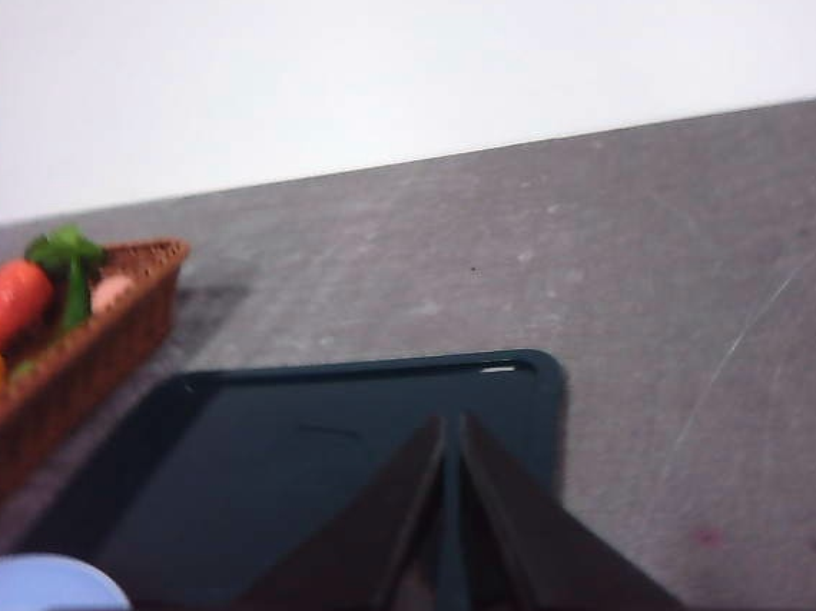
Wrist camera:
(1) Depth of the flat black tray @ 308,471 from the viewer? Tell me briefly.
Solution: That's 328 mm.
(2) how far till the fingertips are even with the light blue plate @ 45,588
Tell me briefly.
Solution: 109 mm from the fingertips.
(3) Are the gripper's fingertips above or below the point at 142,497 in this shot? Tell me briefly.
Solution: The gripper's fingertips appear above the point at 142,497 in the shot.
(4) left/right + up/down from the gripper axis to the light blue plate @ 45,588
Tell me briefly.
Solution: Shift 177 mm left and 157 mm down.
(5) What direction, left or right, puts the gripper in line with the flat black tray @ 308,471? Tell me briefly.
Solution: Left, as far as I can tell.
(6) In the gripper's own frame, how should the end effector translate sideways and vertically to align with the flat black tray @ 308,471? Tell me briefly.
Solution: Shift 71 mm left and 138 mm down.
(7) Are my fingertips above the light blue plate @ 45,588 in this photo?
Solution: Yes.
